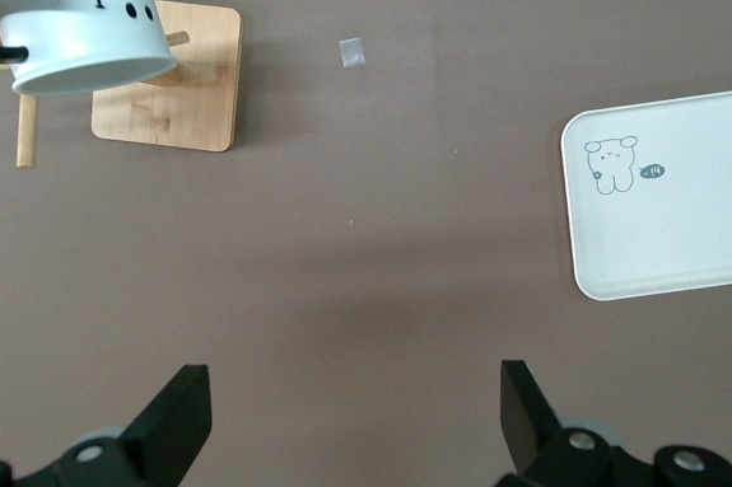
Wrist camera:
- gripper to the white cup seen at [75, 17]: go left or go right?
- Hmm, left.
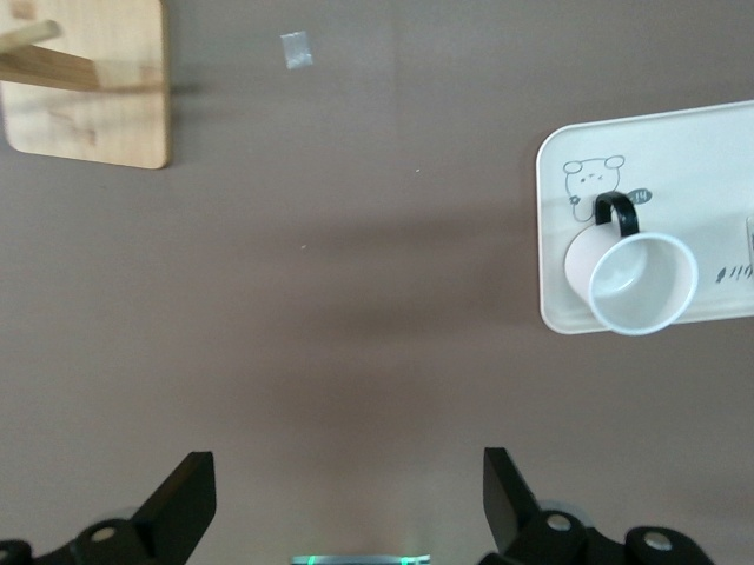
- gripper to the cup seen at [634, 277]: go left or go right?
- Hmm, right.
